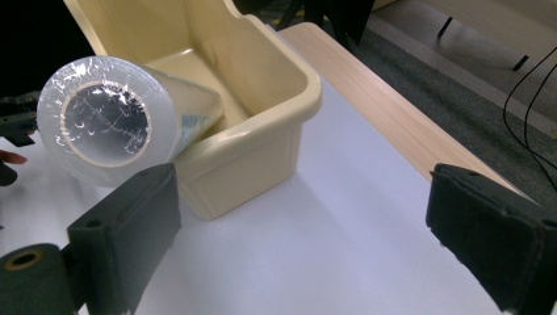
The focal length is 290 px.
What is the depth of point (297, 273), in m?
0.31
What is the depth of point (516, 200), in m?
0.07
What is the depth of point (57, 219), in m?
0.35
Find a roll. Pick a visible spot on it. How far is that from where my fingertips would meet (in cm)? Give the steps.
Where the fingertips would meet: pixel (300, 179), depth ≈ 11.2 cm
Roll: pixel (124, 114), depth ≈ 12.6 cm
Ahead = object depth − fingertip depth = 12.6 − 11.2 = 1.4 cm
Right of the fingertips ≈ -7.7 cm
Down from the fingertips ≈ -2.8 cm
Total distance = √(ahead² + right² + down²) = √(1.4² + (-7.7)² + (-2.8)²) = 8.3 cm
